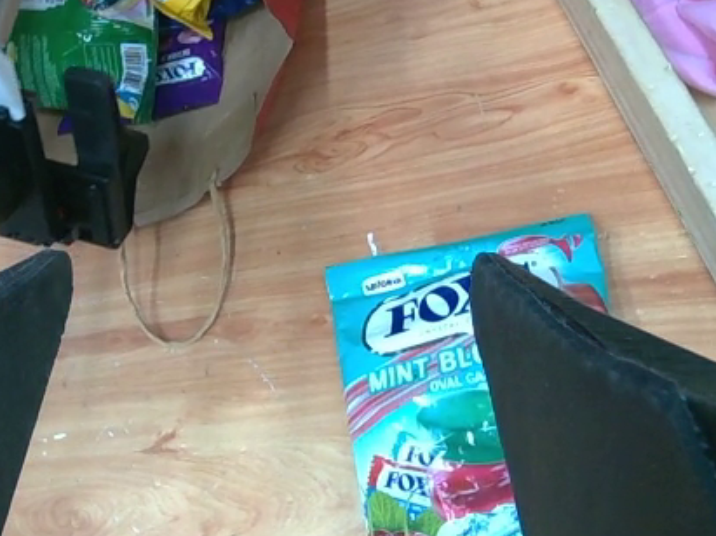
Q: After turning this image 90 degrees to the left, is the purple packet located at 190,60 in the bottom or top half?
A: Bottom
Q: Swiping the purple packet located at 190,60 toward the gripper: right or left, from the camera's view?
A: Right
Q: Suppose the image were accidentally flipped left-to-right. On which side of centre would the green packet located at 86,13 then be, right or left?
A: Right
